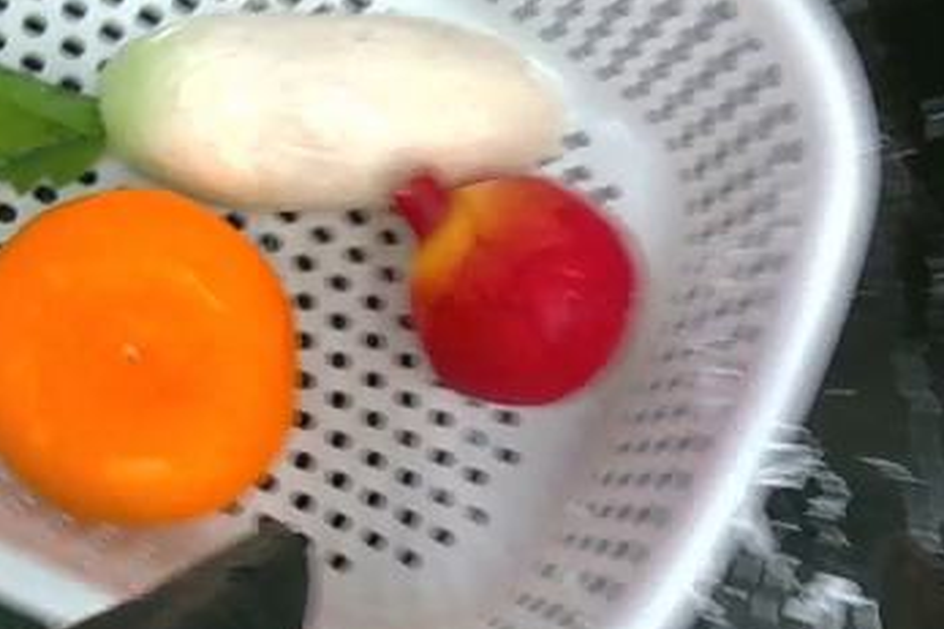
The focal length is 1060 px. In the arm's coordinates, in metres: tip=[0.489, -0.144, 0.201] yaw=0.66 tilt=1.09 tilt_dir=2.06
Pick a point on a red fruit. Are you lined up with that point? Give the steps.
Red fruit: at (526, 273)
Going straight down, the gripper lands at: (407, 594)
Gap right in the image ≈ 0.017 m
Gap up in the image ≈ 0.081 m
Image right, in the arm's axes = (cos(yaw), sin(yaw)) = (cos(0.66), sin(0.66)) = (0.790, 0.613)
Image up, in the arm's axes = (-sin(yaw), cos(yaw)) = (-0.613, 0.790)
Move = gap right × image right + gap up × image up = 0.017 × (0.790, 0.613) + 0.081 × (-0.613, 0.790) = (-0.036, 0.074) m
Target = tip + move = (0.489, -0.144) + (-0.036, 0.074) = (0.453, -0.070) m
Distance to move = √((-0.036)² + 0.074²) = 0.082 m
Lined up (within 0.02 m)? 0.082 ≥ 0.02, so no
